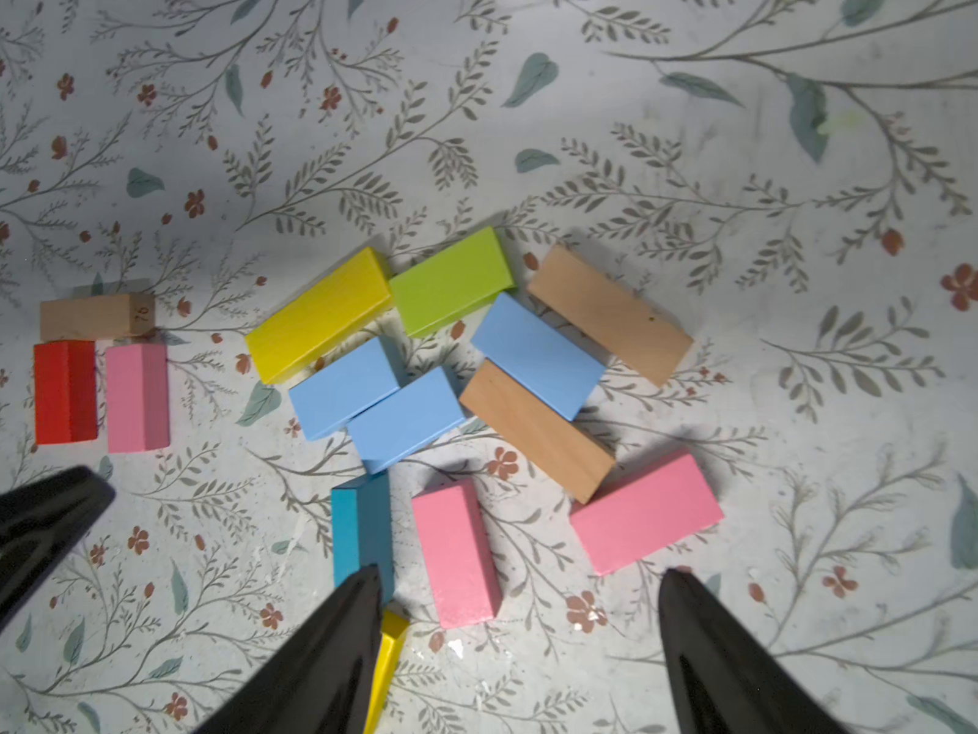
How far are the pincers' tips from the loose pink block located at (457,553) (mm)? 114 mm from the fingertips.
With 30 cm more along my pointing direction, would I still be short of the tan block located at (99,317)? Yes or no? No.
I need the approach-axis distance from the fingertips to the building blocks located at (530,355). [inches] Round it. Something like 4 in.
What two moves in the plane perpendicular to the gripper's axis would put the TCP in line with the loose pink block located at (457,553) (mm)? It's 34 mm to the left and 79 mm down in the gripper's frame.
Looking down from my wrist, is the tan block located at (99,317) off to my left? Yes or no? Yes.
